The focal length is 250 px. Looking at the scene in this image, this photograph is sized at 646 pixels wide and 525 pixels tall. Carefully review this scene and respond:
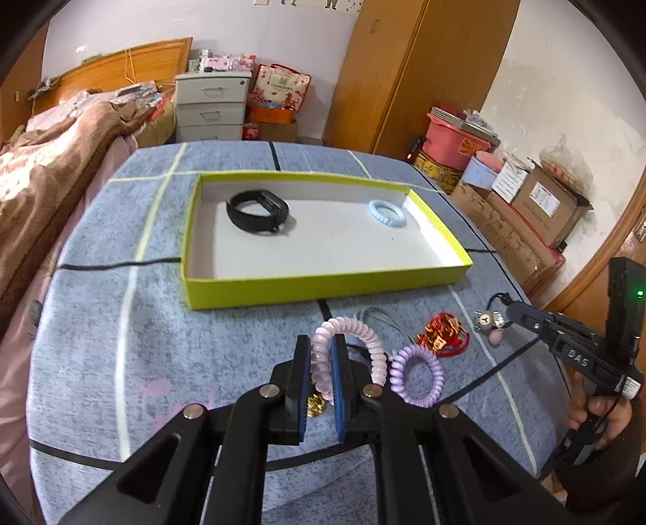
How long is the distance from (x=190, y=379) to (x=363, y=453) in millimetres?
117

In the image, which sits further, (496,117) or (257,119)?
(257,119)

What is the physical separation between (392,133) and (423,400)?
46.49 inches

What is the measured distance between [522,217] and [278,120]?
1.459 metres

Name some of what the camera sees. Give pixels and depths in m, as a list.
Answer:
- green tray [323,289]: 0.184 m
- small bear charm [487,318]: 0.210 m
- cloth [120,343]: 0.127 m
- blue coil [387,212]: 0.316 m
- pink coil [365,337]: 0.138 m
- gold charm [317,404]: 0.141 m

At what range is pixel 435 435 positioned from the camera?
6.1cm

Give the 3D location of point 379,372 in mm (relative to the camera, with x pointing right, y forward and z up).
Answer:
(36, 138, -56)

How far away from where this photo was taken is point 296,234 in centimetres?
24.2

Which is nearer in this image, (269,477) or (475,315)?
(269,477)

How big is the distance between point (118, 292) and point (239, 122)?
4.291 ft

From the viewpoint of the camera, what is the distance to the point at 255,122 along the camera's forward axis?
1306 mm

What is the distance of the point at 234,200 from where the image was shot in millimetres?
243

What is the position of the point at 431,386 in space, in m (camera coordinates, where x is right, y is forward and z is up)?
(0.089, 0.168, -0.086)

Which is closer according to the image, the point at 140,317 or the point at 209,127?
the point at 140,317

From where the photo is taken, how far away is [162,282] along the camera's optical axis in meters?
0.169

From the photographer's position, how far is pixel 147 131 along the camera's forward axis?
0.716m

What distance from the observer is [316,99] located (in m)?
1.460

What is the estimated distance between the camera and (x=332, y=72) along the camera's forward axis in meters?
1.307
